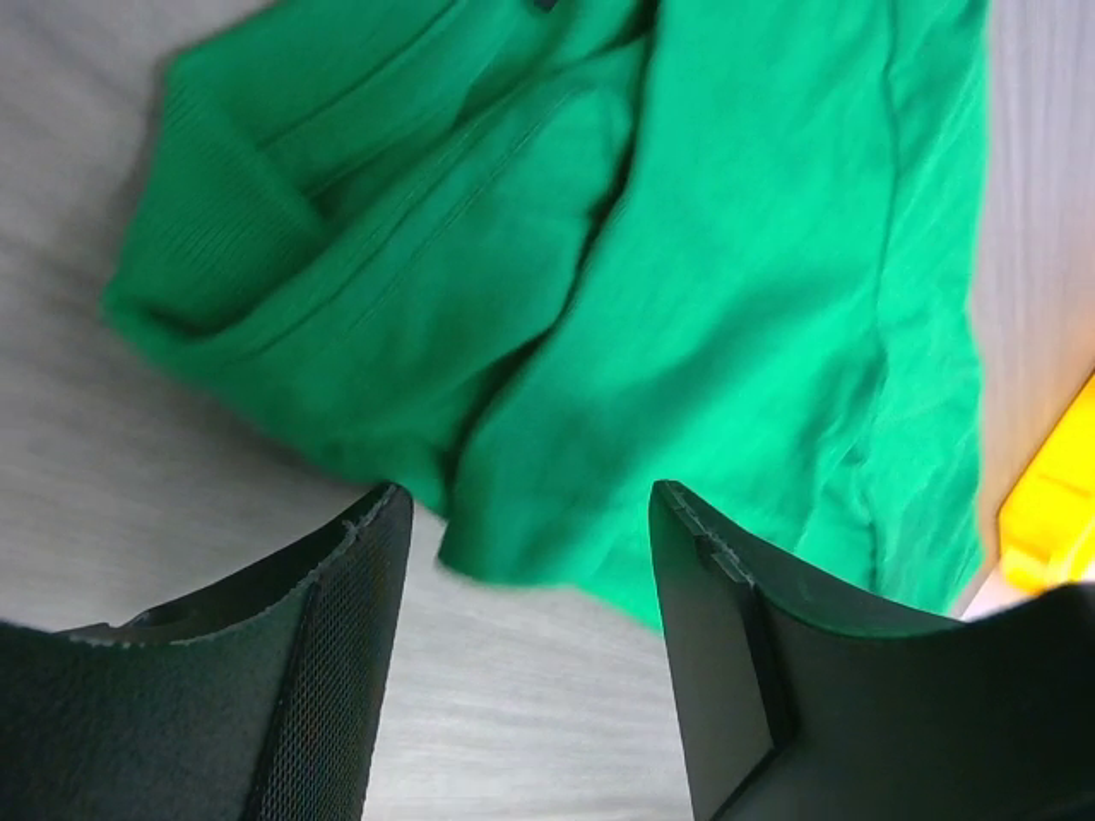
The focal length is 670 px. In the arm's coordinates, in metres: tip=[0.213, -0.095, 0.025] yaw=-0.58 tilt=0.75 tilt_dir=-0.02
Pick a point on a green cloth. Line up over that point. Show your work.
Green cloth: pixel (522, 260)
Where the gripper would land: (519, 485)
Error right in the picture ≈ 0.002 m
Error up in the picture ≈ 0.052 m
Picture right, in the arm's axes = (cos(yaw), sin(yaw)) = (cos(-0.58), sin(-0.58)) = (0.836, -0.548)
Picture up, in the arm's axes = (-sin(yaw), cos(yaw)) = (0.548, 0.836)
Move = error right × picture right + error up × picture up = 0.002 × (0.836, -0.548) + 0.052 × (0.548, 0.836) = (0.030, 0.042) m
New position = tip + move = (0.213, -0.095) + (0.030, 0.042) = (0.243, -0.053) m
Distance to move = √(0.030² + 0.042²) = 0.052 m
Lined up to begin with (within 0.02 m)? 0.052 ≥ 0.02, so no
